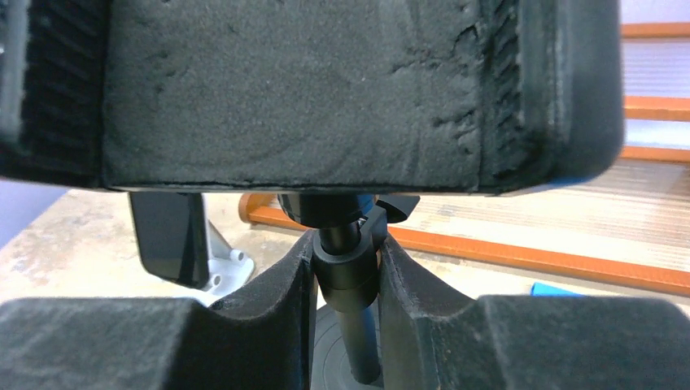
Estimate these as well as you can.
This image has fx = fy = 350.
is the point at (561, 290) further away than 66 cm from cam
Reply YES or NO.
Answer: NO.
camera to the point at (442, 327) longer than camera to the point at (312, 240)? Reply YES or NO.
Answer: NO.
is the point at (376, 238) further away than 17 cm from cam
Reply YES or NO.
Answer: NO.
